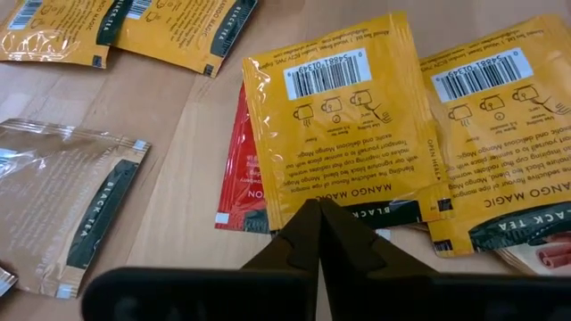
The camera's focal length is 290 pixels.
[request] In this picture, how far from the camera is the yellow sachet @ (343, 125) in centimetres? Number only.
[reply] 10.5
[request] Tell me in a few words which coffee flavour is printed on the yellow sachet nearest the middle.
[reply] Not coffee; Mango Magic black tea.
[request] Is the gap between the camera and pixel (384, 168) smaller than 20 centimeters? Return a boolean.
[reply] True
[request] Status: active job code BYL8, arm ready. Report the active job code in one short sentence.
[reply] The active job code is BYL8.
[request] In this picture, how far from the camera is the red sachet @ (243, 178) in centimetres? Number only.
[reply] 11.5
[request] How far from the red sachet @ (243, 178) is the yellow sachet @ (343, 125) in centimetres? Number only.
[reply] 4.4
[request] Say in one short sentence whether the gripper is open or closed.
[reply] The gripper is closed.
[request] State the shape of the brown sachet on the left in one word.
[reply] Rectangular
